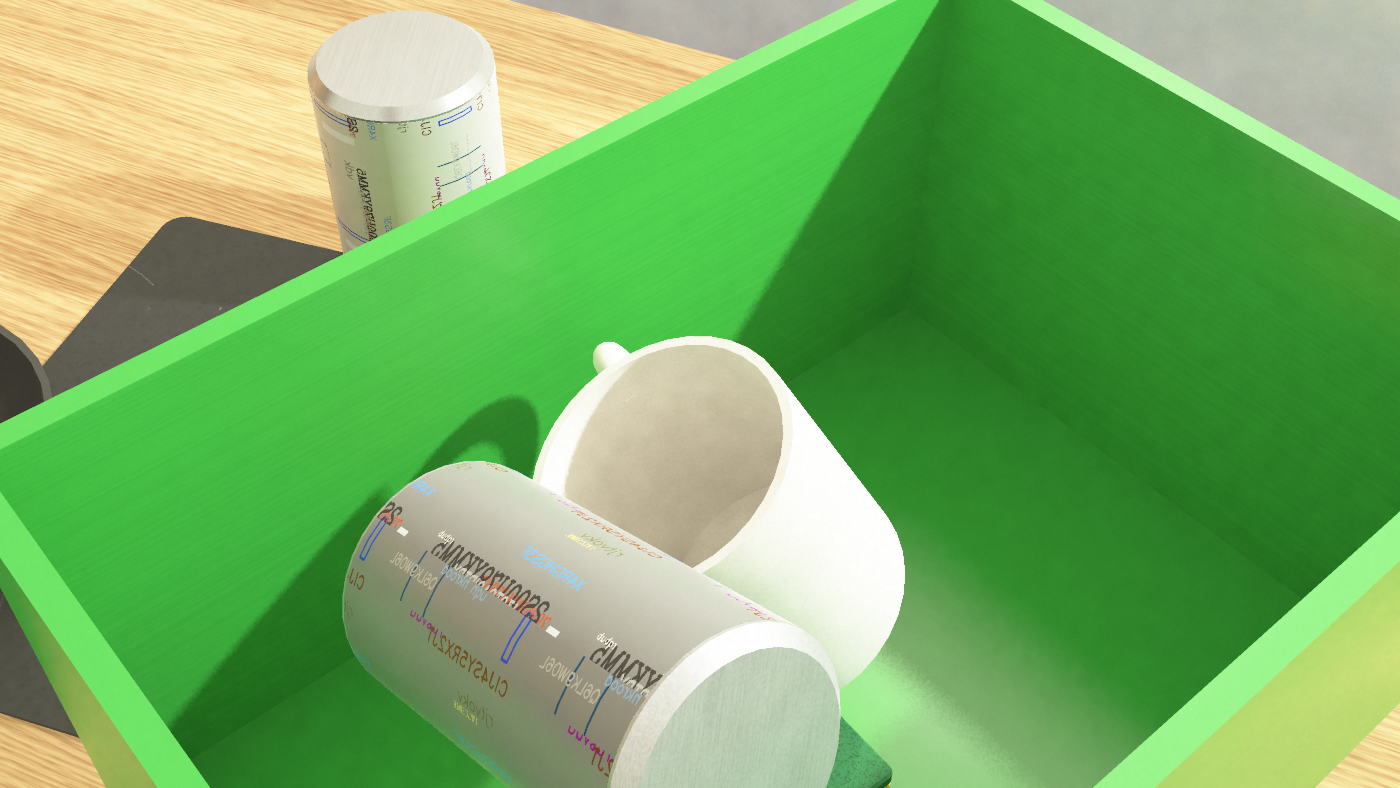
**Question:** Estimate how far from the lens the can at 404,118 is. Use millimetres. Roughly is fine. Use a full sentence.
**Answer:** Measured from the camera, the can at 404,118 is 597 mm away.

**Question:** If I'm looking through this camera, how far away is the mug at 708,470 (millimetres)? Roughly is fine. Use a full sentence.
**Answer:** From the viewpoint of this photo, the mug at 708,470 is 516 mm away.

**Question:** depth of pixel 29,142
Use millimetres. Roughly is fine. Use a full sentence.
**Answer:** The picture puts pixel 29,142 at a depth of 758 mm.

**Question:** I need to know: is pixel 1395,278 over 200 mm from the camera?
**Answer:** yep

**Question:** Estimate the real-world distance between pixel 508,127 and the mug at 708,470. Use millimetres. Roughly is fine. Use a full sentence.
**Answer:** The direct distance between pixel 508,127 and the mug at 708,470 works out to 315 mm.

